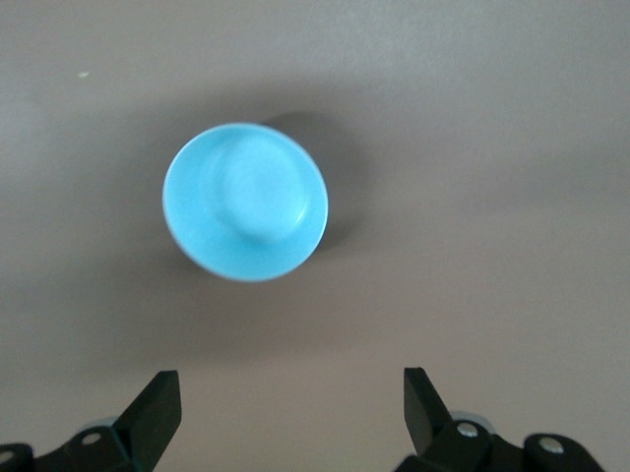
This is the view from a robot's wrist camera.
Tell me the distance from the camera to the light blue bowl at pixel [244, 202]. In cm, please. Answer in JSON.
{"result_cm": 31.9}
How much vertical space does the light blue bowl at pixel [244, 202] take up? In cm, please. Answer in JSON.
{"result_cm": 3.7}
